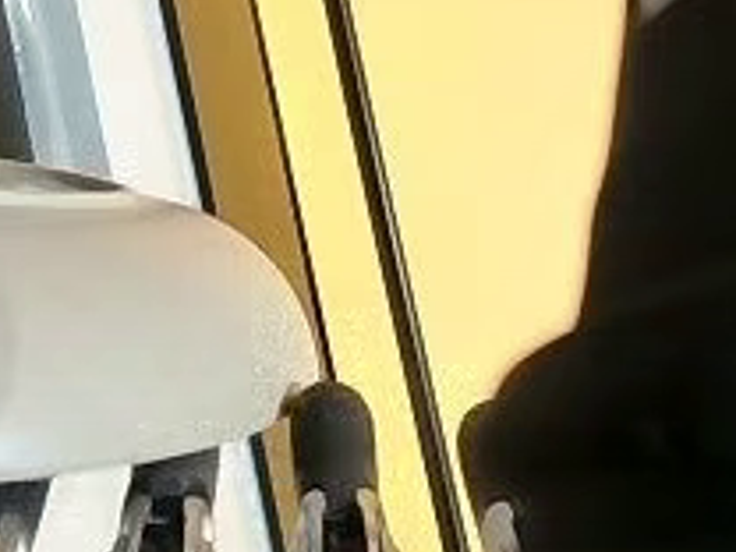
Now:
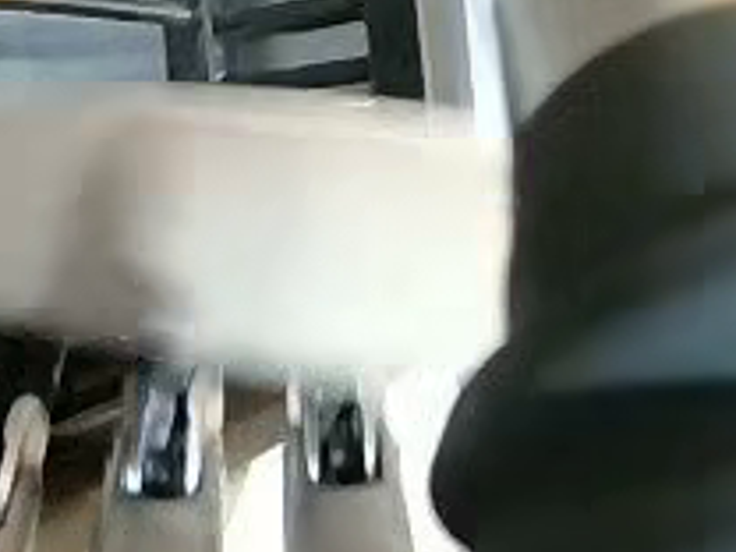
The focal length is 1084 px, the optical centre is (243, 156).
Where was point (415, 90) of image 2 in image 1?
out of view
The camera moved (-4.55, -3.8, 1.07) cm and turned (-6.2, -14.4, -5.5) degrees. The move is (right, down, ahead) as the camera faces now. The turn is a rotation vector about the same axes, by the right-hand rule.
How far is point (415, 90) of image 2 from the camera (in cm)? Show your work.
In image 1: out of view, so can't triangulate
Depth ≈ 27.7 cm
